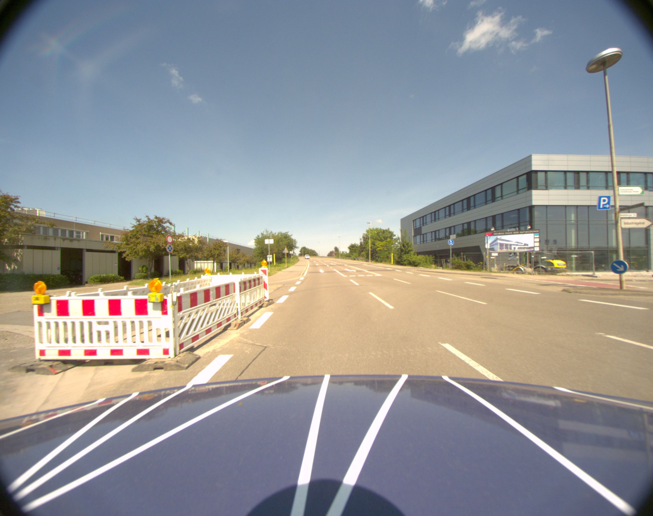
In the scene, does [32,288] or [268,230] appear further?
[268,230]

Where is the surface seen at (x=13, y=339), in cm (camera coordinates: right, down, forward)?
(-724, 181, 529)

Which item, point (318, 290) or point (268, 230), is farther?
point (268, 230)

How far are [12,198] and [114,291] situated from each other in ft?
29.1

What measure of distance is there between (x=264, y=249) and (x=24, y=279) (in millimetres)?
30171

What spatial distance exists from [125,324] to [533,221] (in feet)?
127

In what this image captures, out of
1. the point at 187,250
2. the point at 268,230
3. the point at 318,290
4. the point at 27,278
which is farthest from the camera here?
the point at 268,230

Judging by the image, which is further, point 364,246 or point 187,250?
point 364,246

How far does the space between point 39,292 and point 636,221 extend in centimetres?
3183

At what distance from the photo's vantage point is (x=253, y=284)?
22.5ft

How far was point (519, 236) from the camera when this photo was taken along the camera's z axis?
69.7 ft

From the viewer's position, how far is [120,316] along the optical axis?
3.36 meters

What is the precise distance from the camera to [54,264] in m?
16.4

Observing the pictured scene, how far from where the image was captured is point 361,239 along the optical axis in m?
64.9

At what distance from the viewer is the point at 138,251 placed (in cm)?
1683

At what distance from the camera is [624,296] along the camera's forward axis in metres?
8.84

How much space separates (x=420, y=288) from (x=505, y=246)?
15.8 meters

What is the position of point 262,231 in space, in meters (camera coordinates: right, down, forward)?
(-13.82, -6.07, 48.37)

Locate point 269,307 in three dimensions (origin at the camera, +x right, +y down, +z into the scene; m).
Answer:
(-1.96, 1.59, 7.78)

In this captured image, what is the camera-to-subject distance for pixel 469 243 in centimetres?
3962

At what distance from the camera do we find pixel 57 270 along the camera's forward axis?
16460 mm

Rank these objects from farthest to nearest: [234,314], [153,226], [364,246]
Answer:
1. [364,246]
2. [153,226]
3. [234,314]

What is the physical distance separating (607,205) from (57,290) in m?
31.4
